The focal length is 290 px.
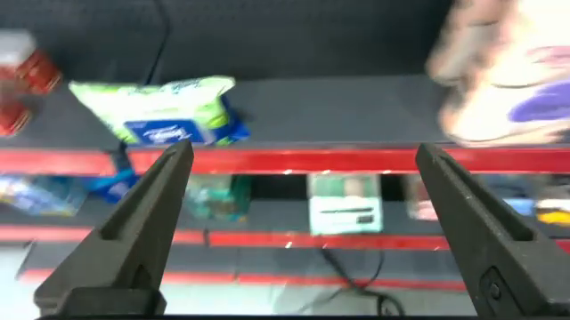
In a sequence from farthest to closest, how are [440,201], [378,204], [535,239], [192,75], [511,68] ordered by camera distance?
[378,204] → [192,75] → [511,68] → [440,201] → [535,239]

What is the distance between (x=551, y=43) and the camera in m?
0.261

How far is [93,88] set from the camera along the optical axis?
348 millimetres

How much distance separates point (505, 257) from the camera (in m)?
0.077

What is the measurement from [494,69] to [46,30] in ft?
2.507

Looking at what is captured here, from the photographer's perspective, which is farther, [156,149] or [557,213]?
[557,213]

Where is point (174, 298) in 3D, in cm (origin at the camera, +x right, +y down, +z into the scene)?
(-45.6, 54.5, 117.7)

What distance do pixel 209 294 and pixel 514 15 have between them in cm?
125.6

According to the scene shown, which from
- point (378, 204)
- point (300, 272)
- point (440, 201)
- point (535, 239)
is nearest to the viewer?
point (535, 239)

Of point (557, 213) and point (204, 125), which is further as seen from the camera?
point (557, 213)

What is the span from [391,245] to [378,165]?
0.420 metres

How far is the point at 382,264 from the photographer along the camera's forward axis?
1.073m

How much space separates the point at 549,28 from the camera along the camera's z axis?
25.3 cm

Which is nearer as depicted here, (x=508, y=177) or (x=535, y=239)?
(x=535, y=239)

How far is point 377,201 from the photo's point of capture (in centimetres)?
71.7

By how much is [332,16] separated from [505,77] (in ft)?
1.110

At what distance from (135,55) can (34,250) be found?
45.13 inches

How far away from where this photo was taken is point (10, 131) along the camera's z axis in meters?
0.430

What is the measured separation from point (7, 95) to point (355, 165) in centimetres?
51.1

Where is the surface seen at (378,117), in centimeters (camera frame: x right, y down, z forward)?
(13.5, -6.8, 42.7)

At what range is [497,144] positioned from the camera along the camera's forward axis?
1.237ft

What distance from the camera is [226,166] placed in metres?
0.425

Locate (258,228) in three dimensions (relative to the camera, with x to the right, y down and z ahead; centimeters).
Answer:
(-7.1, 16.5, 75.2)
